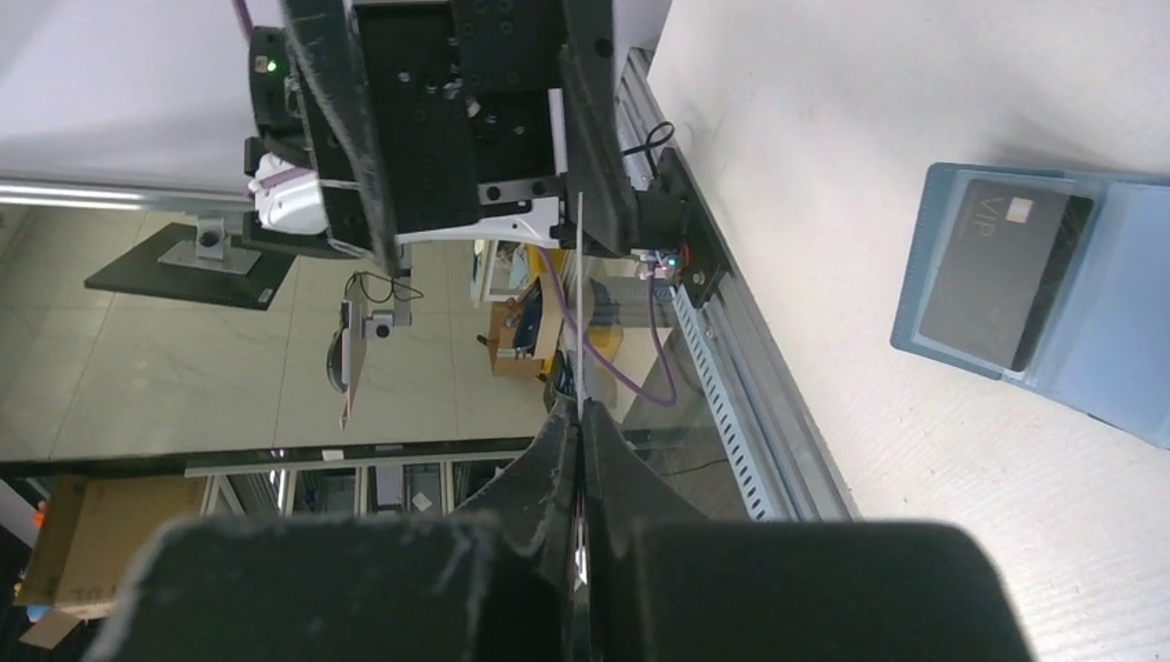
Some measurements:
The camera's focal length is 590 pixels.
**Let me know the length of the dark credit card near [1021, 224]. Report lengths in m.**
Around 0.084 m, longest side.

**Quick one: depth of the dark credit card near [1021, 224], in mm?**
The camera is 282 mm from the dark credit card near [1021, 224].

